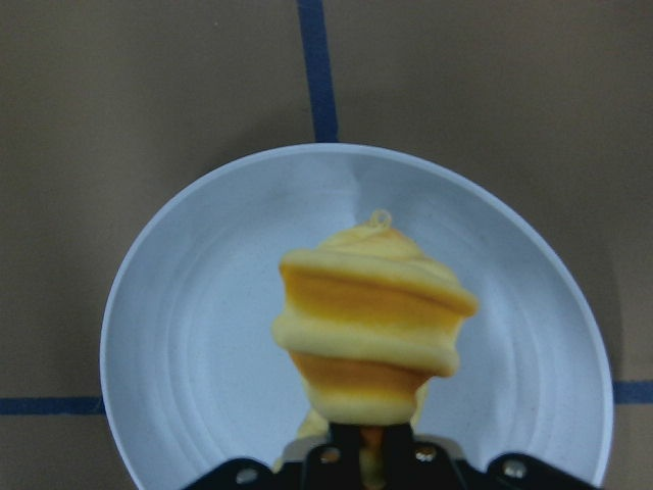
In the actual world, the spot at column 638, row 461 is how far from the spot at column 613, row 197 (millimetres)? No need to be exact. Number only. 108
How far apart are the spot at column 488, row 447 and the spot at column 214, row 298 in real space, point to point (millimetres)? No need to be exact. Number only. 132
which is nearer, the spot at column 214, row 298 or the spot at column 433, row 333 spot at column 433, row 333
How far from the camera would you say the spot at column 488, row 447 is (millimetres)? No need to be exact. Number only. 194
